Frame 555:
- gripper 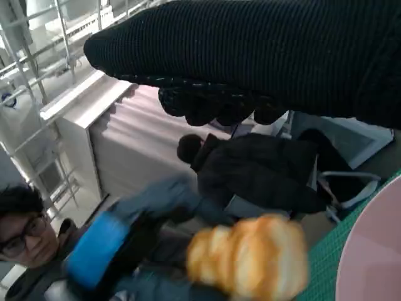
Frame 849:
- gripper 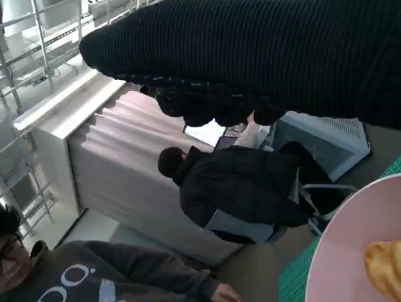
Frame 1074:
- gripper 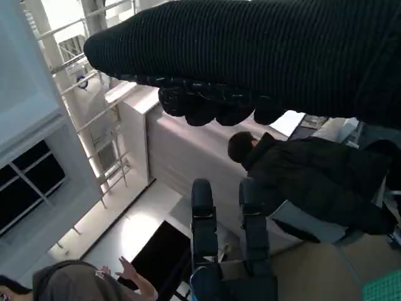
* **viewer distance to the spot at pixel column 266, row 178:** 958 millimetres.
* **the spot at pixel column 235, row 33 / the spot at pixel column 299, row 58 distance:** 19 millimetres.
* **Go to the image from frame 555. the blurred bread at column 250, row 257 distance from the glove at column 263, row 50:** 111 millimetres.
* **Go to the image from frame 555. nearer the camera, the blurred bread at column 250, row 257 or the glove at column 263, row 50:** The glove.
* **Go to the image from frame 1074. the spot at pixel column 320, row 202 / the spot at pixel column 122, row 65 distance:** 911 millimetres.
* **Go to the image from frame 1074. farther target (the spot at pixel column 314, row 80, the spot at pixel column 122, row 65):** The spot at pixel column 122, row 65.
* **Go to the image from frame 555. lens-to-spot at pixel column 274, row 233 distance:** 142 millimetres.
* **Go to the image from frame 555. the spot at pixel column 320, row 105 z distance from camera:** 70 millimetres.
